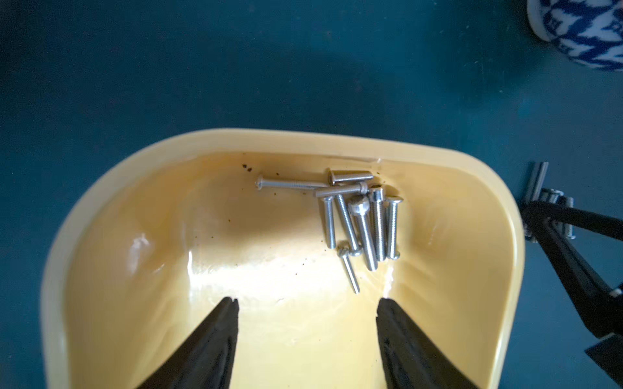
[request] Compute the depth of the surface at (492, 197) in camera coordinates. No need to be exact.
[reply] 8 centimeters.
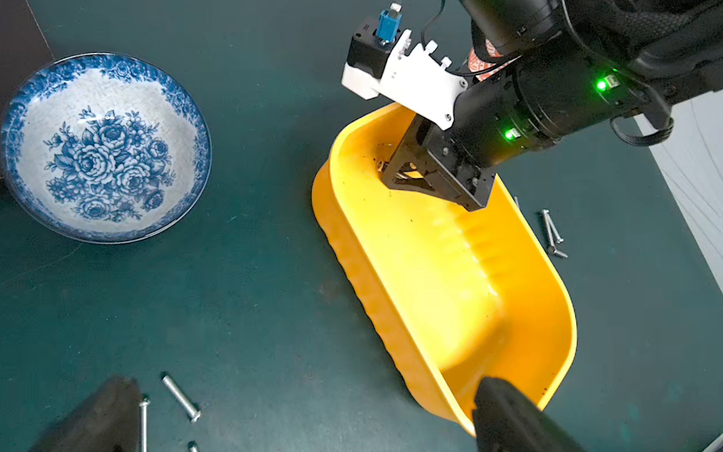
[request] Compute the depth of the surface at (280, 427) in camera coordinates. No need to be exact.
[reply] 28 centimeters.
